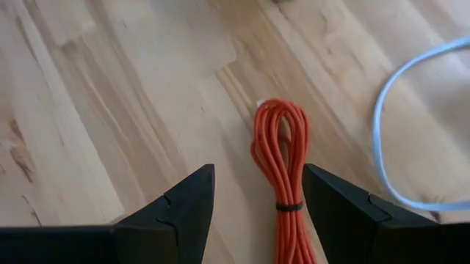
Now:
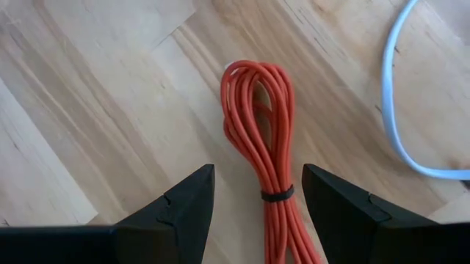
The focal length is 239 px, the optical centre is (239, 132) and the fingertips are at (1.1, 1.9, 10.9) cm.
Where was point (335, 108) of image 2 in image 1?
[337, 145]
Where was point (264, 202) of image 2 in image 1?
[277, 211]
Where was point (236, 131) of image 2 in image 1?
[263, 151]
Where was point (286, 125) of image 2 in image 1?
[302, 150]
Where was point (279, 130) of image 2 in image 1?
[296, 154]
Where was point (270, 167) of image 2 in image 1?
[287, 183]
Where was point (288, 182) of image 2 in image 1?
[300, 196]
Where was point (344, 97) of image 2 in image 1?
[344, 138]
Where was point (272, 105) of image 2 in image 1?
[291, 135]
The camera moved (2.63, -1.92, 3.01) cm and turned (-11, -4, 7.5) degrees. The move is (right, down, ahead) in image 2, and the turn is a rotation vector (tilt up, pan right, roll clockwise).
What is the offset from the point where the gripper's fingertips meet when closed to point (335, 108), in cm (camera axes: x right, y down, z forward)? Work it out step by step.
Same point in image 1: (337, 145)
Lens distortion: small
Corrected for the turn = (337, 145) rotated by (11, 4, -7.5) degrees = (356, 84)
Shift in y = 84 − 108 = -24 px
Pixels from centre = 84 − 132 = -48 px
Depth = (focal length × move down − pixels from centre × move ahead) ÷ shift = (239 × (-1.92) − (-48) × 3.01) ÷ (-24) = (-458.88 − (-144.48)) ÷ (-24) = -314.4 ÷ (-24) = 13.1 cm
Right of the camera = (x − centre x) × depth ÷ focal length = (335 − 239) × 13.1 ÷ 239 = 5.3 cm
Down from the camera = (y − centre y) × depth ÷ focal length = (108 − 132) × 13.1 ÷ 239 = -1.3 cm
Offset = (right, down, depth) − fingertips = (5.3, -1.3, 13.1) − (1.1, 1.9, 10.9) = (4.2, -3.2, 2.2) cm
Would closing now pinch that exact spot? no
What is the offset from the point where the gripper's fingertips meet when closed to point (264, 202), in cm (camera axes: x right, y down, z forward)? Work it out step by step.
Same point in image 1: (277, 211)
Lens distortion: small
Corrected for the turn = (277, 211) rotated by (11, 4, -7.5) degrees = (299, 157)
Shift in y = 157 − 202 = -45 px
Pixels from centre = 157 − 132 = 25 px
Depth = (focal length × move down − pixels from centre × move ahead) ÷ shift = (239 × (-1.92) − 25 × 3.01) ÷ (-45) = (-458.88 − 75.25) ÷ (-45) = -534.13 ÷ (-45) = 11.9 cm
Right of the camera = (x − centre x) × depth ÷ focal length = (264 − 239) × 11.9 ÷ 239 = 1.2 cm
Down from the camera = (y − centre y) × depth ÷ focal length = (202 − 132) × 11.9 ÷ 239 = 3.5 cm
Offset = (right, down, depth) − fingertips = (1.2, 3.5, 11.9) − (1.1, 1.9, 10.9) = (0.1, 1.6, 1.0) cm
Would closing now pinch that exact spot? no
